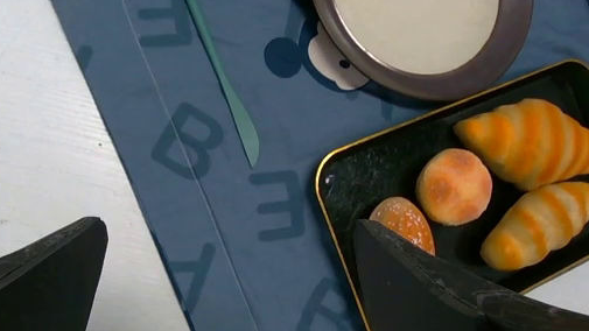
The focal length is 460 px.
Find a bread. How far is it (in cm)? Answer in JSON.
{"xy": [405, 224], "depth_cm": 36.2}
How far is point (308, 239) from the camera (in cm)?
38.6
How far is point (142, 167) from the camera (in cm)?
36.0
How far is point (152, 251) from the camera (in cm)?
36.0
